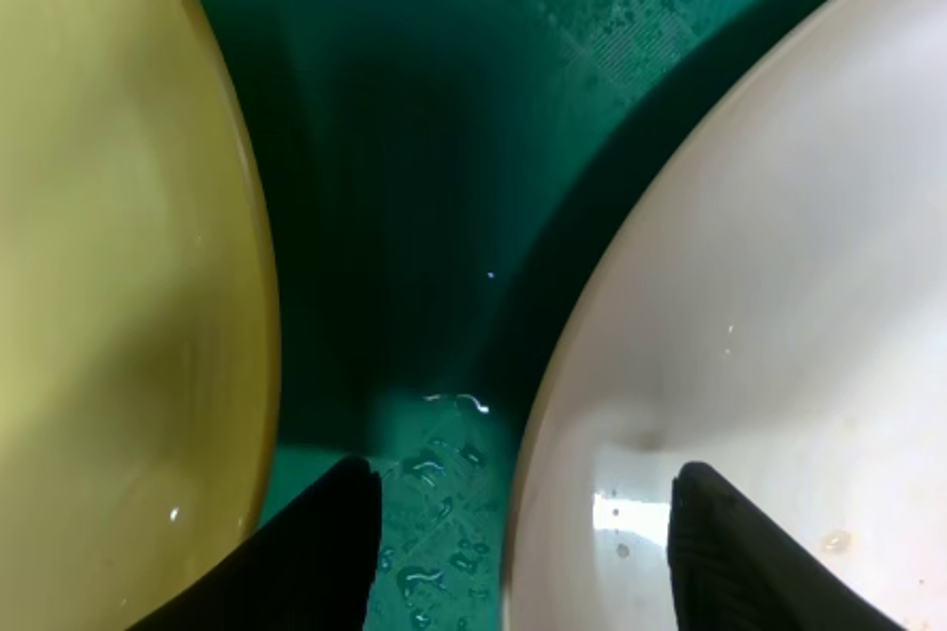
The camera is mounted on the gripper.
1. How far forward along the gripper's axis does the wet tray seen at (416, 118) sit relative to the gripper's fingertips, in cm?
2.2 centimetres or so.
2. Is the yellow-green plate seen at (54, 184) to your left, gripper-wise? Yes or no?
Yes
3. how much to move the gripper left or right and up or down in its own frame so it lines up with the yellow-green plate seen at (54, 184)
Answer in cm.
It's 6.0 centimetres left and 4.1 centimetres up.
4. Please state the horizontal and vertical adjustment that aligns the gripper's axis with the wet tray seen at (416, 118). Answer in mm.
The gripper should go 14 millimetres left and 47 millimetres up.
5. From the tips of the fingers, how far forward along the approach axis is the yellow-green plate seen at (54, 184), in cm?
About 1.2 centimetres.
